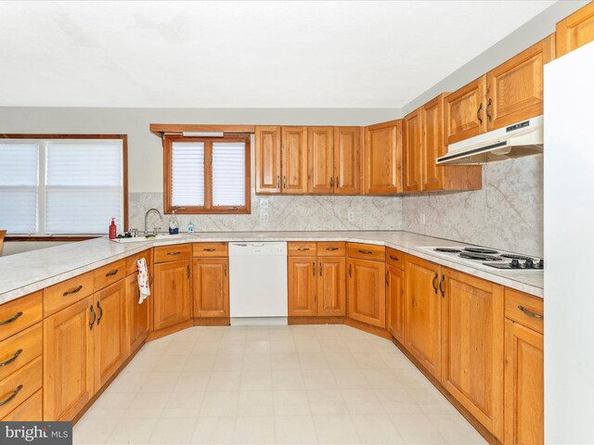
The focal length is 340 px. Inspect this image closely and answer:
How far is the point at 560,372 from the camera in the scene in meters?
1.19

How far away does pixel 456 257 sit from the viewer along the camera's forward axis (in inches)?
82.9

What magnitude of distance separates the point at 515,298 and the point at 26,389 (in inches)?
85.5

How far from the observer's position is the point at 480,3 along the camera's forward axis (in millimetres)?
2002

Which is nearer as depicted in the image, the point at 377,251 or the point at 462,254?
the point at 462,254

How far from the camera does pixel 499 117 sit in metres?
2.03

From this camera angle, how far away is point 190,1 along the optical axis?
6.44 feet

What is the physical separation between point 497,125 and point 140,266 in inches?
108

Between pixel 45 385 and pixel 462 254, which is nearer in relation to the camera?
pixel 45 385

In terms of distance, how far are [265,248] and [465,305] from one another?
6.86 ft

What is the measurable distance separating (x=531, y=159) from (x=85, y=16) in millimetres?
2926

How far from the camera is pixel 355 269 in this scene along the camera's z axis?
347 cm

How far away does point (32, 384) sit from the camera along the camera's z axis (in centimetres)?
149

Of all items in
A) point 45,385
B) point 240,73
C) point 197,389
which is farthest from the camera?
point 240,73

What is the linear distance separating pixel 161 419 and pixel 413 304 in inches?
73.8

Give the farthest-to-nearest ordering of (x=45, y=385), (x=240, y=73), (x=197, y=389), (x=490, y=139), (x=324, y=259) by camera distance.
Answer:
(x=324, y=259) > (x=240, y=73) > (x=197, y=389) > (x=490, y=139) > (x=45, y=385)

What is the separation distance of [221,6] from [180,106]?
2176 mm

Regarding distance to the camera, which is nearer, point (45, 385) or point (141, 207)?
point (45, 385)

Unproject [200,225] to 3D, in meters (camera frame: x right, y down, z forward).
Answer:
(-1.18, 0.04, 4.15)

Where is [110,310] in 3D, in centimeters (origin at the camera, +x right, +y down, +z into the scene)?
(-125, 59, 229)

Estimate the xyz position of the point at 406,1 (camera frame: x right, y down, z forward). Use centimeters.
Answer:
(64, -128, 197)

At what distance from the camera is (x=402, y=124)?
3459mm

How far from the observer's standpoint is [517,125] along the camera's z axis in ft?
5.67
